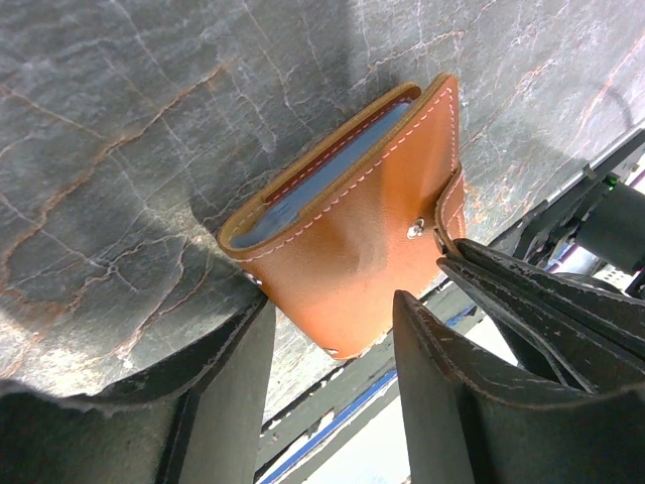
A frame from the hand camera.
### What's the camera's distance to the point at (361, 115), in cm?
around 12.4 centimeters

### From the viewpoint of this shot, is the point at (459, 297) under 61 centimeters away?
yes

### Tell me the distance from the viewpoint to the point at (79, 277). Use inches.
around 3.9 inches

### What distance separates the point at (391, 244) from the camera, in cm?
around 14.6 centimeters

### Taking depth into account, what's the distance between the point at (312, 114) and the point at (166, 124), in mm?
around 39 millimeters

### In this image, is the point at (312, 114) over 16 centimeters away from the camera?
no

